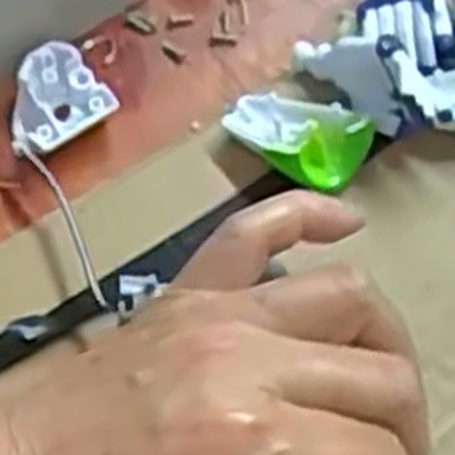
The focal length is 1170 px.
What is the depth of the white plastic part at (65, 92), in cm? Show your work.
Edge pixels: (14, 150), (111, 89)
Actual size ≈ 3.8 cm
Size in pixels = √((111 − 14)² + (150 − 89)²) = 115 px
Distance from the camera = focal length × actual size / size in pixels = 1170 × 3.8 / 115 = 38.7 cm
